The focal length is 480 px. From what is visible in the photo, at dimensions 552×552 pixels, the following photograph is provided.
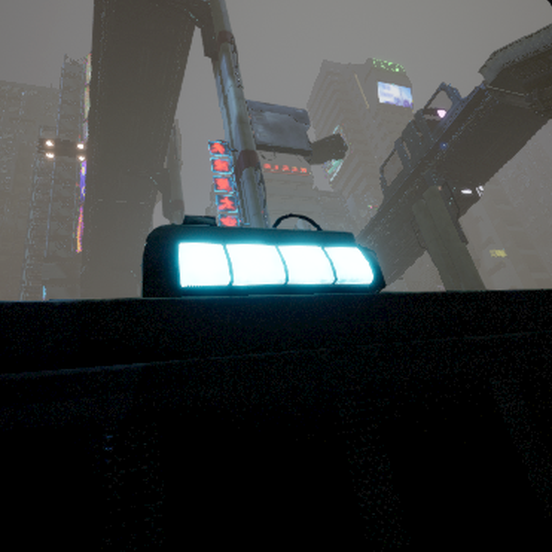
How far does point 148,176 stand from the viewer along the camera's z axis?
39.8 m

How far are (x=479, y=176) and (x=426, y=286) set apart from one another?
52100 mm

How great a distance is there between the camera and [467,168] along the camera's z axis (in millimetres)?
27428

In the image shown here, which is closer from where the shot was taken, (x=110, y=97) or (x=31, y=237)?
(x=110, y=97)

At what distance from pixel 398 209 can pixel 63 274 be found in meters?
43.0

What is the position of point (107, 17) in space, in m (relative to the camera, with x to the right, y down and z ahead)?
(-10.06, -15.79, 28.29)

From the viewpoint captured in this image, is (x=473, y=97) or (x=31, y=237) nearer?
(x=473, y=97)

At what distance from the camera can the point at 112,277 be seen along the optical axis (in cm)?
5495

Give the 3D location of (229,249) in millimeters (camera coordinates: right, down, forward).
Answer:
(-229, -158, 2509)

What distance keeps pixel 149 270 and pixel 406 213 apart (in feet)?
99.2

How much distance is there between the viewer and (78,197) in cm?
6066

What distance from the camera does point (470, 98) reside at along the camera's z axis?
23355 millimetres

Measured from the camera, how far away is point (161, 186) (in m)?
39.7

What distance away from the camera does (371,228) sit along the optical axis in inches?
1305

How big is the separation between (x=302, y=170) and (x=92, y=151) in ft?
142

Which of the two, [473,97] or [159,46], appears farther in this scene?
[159,46]

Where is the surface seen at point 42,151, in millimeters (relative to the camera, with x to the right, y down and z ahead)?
(-21664, -12089, 45926)

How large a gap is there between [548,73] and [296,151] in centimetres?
1275

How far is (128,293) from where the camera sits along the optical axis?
5768cm

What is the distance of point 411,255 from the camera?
1325 inches

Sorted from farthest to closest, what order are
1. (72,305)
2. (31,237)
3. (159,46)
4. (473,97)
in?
(31,237) → (159,46) → (473,97) → (72,305)

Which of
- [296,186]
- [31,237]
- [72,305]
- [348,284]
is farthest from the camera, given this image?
[296,186]

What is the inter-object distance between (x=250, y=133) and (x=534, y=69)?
13.8 metres
